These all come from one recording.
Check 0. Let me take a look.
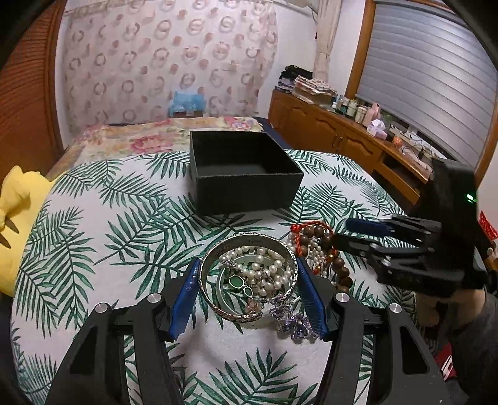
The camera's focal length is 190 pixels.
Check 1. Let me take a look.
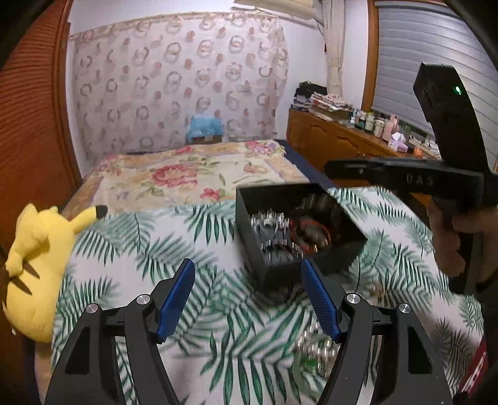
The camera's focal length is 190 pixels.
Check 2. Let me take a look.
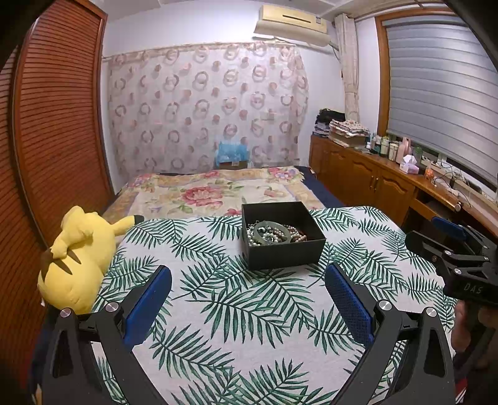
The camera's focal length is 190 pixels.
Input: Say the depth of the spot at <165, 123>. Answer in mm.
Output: I'd estimate 1779 mm.
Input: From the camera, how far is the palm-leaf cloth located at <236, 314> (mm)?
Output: I'd say 238 mm.
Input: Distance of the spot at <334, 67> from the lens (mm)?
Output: The camera is 1724 mm from the spot at <334, 67>.
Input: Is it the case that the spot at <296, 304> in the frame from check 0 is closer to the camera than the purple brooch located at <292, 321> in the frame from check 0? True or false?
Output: false
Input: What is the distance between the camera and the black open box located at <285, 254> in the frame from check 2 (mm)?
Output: That's 294 mm.
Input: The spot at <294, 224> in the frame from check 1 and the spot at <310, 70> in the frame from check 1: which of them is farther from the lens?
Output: My answer is the spot at <310, 70> in the frame from check 1.
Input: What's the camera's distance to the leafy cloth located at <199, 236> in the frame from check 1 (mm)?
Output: Depth: 253 mm.
